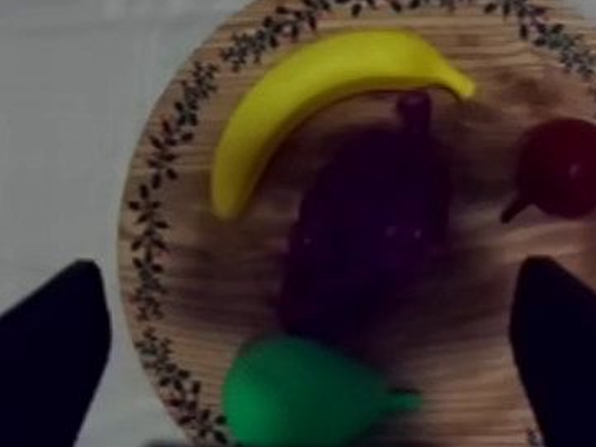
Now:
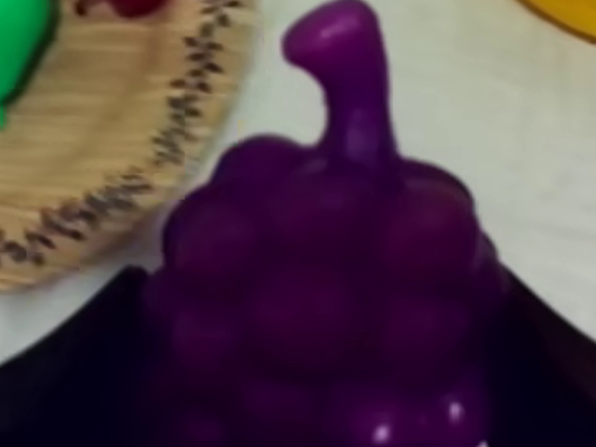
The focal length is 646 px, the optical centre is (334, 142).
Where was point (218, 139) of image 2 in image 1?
out of view
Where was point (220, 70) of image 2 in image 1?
out of view
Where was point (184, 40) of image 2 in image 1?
out of view
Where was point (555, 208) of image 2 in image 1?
out of view
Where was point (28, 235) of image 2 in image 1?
out of view
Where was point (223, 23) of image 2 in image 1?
out of view
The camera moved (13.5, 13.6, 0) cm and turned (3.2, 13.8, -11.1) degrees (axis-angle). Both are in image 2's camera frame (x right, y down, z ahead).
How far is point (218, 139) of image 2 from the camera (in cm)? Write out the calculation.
Match in image 1: out of view, so can't triangulate
Depth ~ 31.6 cm
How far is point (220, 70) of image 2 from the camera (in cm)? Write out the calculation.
Match in image 1: out of view, so can't triangulate
Depth ~ 31.4 cm
